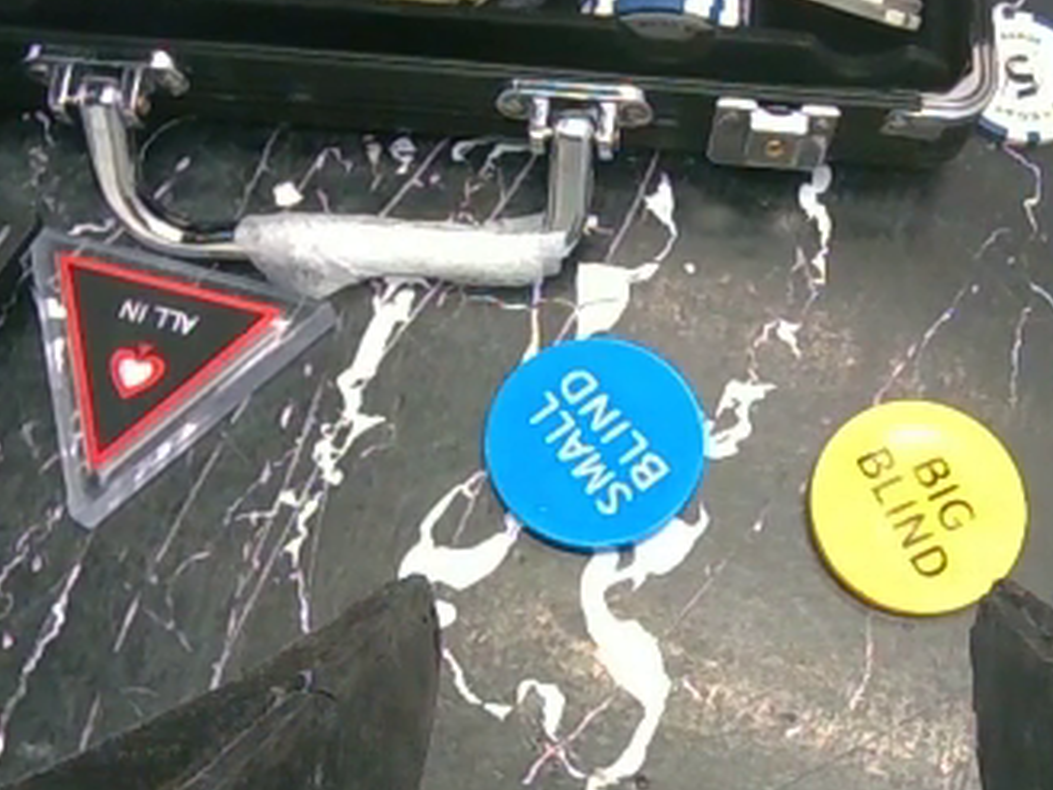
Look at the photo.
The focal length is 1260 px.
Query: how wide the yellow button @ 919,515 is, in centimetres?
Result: About 5.0 centimetres, judging by the image.
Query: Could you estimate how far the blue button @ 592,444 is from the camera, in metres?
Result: Close to 0.287 metres.
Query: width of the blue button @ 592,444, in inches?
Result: It's about 1.9 inches across.
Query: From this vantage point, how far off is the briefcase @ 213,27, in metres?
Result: 0.275 metres or so.
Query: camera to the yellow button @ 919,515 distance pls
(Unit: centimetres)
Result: About 28.8 centimetres.
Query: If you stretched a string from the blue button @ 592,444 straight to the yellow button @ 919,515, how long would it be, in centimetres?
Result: Straight line: 7.6 centimetres.
